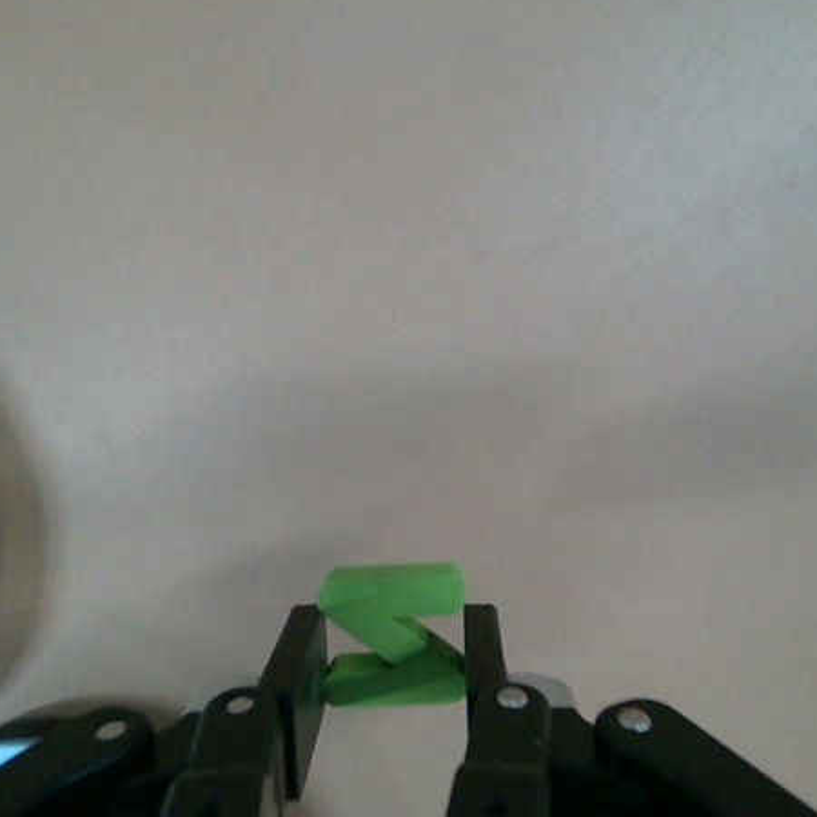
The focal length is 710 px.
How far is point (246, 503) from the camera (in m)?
0.268
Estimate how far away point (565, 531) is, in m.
0.256
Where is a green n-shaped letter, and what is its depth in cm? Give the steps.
Pixel: (376, 603)
Edges: (390, 567), (395, 705)
Apparent size = sqrt((395 - 390)^2 + (705 - 567)^2) = 138 px
Actual size ≈ 3.0 cm
Distance from the camera = focal length * actual size / apparent size = 710 * 3.0 / 138 = 15.4 cm
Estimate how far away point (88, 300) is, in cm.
26.5
